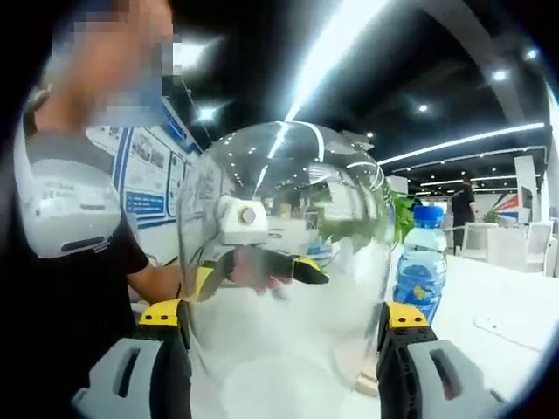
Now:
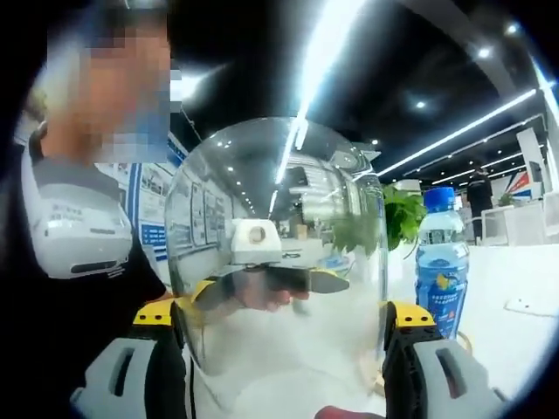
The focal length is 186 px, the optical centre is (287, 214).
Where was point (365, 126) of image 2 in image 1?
[363, 119]
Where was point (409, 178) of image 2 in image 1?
[397, 175]
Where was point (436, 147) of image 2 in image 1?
[430, 152]
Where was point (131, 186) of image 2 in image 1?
[120, 151]
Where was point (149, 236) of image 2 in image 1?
[133, 203]
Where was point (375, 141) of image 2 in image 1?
[370, 134]
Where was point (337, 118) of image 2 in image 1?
[337, 108]
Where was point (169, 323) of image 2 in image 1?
[175, 323]
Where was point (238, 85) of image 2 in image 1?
[241, 59]
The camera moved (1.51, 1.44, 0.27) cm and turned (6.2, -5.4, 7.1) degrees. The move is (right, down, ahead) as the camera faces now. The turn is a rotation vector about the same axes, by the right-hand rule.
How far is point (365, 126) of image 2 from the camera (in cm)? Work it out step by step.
Match in image 1: (363, 119)
Lens distortion: too large to triangulate
Estimated depth ~ 292.7 cm
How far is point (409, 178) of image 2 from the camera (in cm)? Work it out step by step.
Match in image 1: (397, 175)
Lens distortion: too large to triangulate
Estimated depth ~ 496.7 cm
